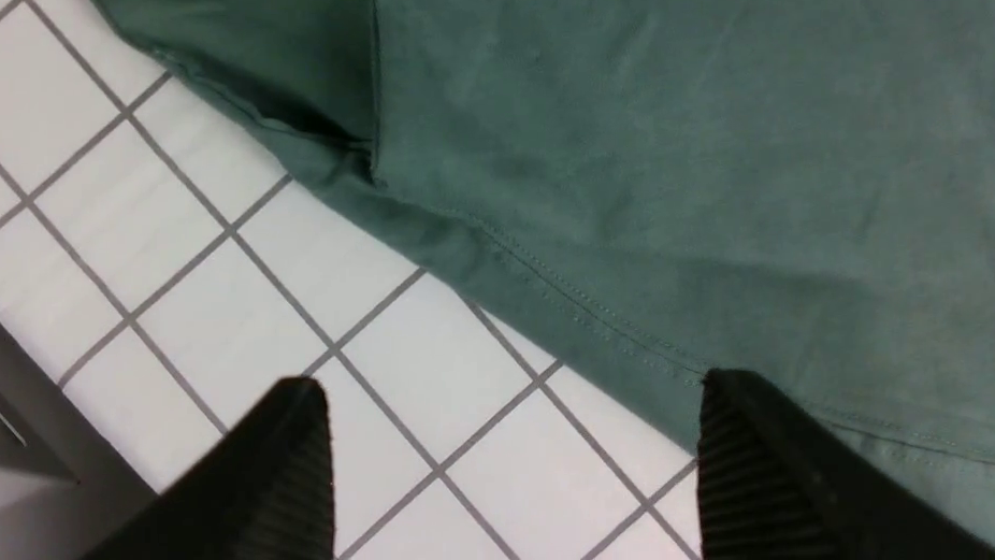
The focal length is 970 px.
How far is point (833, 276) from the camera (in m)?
0.284
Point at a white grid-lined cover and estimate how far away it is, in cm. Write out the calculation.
Position in the image: (95, 215)
Opposite edges: (53, 377), (256, 145)
Apparent size = sqrt((256 - 53)**2 + (377 - 145)**2) = 308 px
Physical size ~ 9.6 cm
Depth = focal length * physical size / apparent size = 970 * 9.6 / 308 = 30.2 cm
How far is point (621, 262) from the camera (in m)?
0.287
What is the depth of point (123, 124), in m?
0.302
